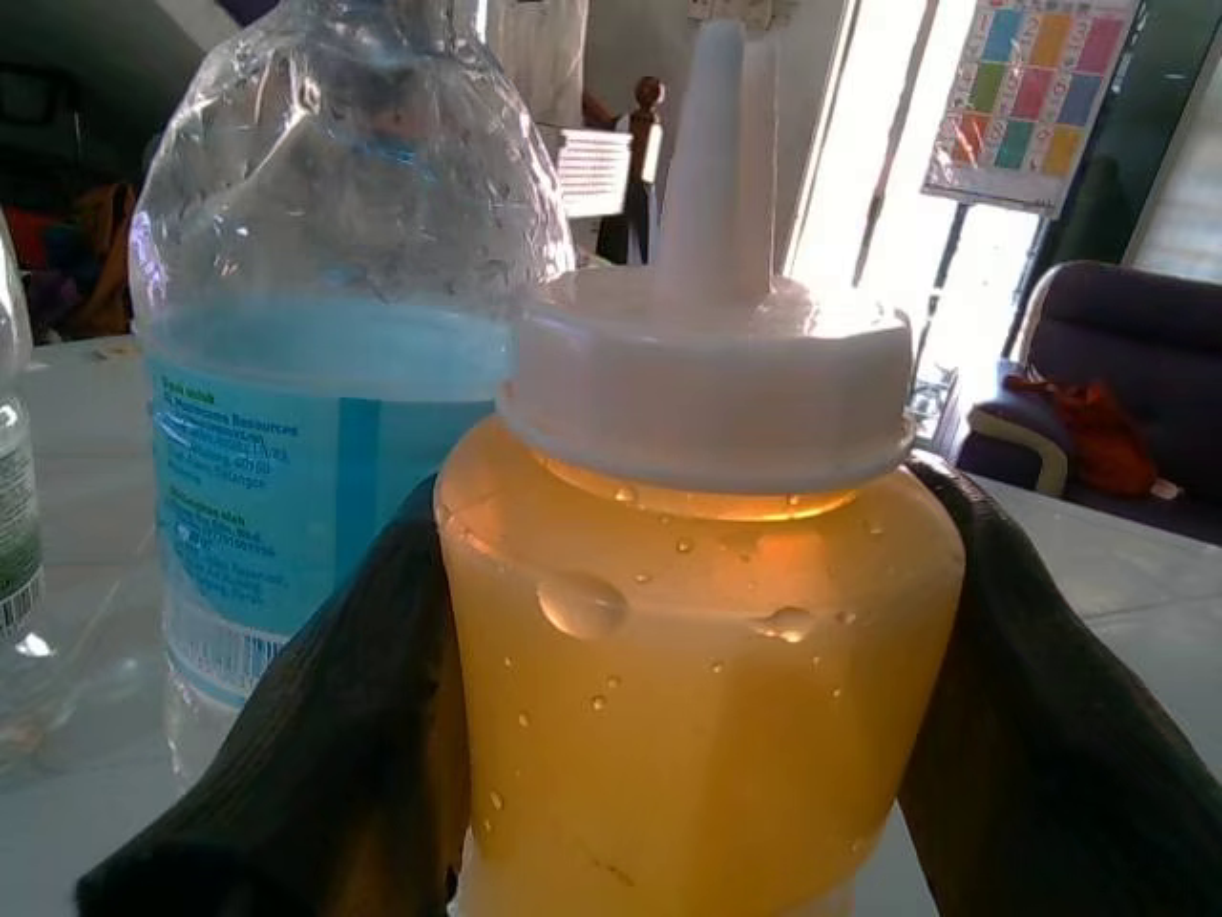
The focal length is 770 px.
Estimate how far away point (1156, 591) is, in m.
0.451
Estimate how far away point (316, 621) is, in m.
0.065
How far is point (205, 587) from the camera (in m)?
0.117
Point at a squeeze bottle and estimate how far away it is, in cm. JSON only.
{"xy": [707, 577], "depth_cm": 5.8}
